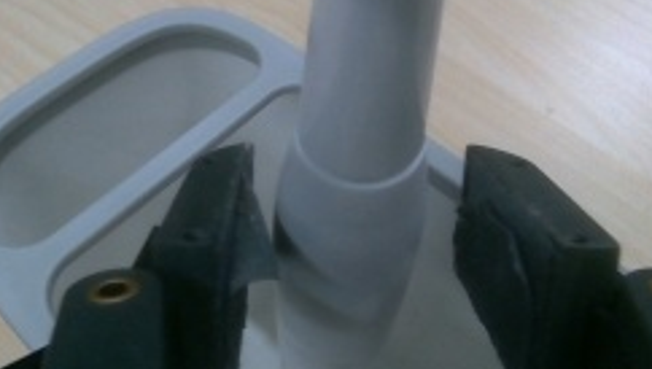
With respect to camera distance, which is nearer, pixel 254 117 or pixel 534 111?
pixel 254 117

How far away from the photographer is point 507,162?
0.092 metres

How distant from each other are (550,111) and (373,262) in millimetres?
218

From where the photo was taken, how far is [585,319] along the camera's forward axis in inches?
2.89

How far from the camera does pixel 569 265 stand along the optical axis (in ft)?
0.234

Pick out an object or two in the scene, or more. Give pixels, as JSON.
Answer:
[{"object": "white tube", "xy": [362, 162]}]

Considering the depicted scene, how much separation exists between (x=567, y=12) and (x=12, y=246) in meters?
0.288

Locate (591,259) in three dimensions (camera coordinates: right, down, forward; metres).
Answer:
(0.031, 0.009, 0.071)

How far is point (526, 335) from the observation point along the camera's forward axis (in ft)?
0.252

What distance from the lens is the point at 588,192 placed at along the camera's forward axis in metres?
0.248

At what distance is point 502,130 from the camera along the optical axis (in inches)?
10.34

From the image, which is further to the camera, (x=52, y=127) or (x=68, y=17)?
(x=68, y=17)

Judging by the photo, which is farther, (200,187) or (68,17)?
(68,17)

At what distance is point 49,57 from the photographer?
0.272m

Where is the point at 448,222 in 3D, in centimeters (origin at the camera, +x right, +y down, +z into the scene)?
(2.1, 0.6, 10.4)

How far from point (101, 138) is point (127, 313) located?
84 millimetres

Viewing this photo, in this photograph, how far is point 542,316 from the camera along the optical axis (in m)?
0.074
